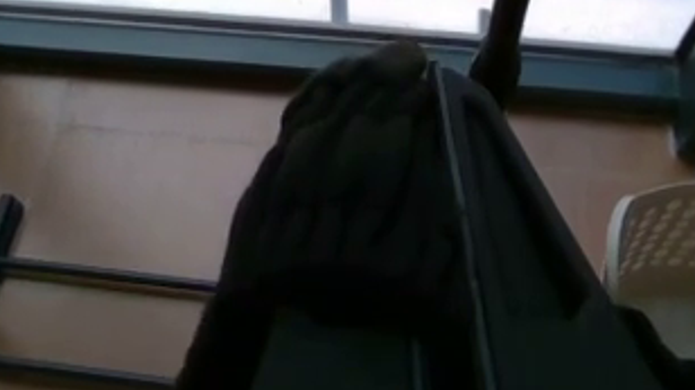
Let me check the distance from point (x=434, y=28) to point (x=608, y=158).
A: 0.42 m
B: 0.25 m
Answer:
A
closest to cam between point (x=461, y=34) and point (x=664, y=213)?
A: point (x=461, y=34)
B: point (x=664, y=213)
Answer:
B
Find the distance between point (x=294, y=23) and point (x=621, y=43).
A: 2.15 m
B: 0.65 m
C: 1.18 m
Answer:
B
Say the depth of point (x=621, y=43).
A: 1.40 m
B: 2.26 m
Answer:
A
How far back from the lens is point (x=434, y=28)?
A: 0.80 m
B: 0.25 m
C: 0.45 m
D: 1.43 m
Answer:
D
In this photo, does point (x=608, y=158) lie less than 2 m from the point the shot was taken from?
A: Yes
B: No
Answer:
A
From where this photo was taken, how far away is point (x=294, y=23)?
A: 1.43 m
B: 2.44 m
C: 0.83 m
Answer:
A
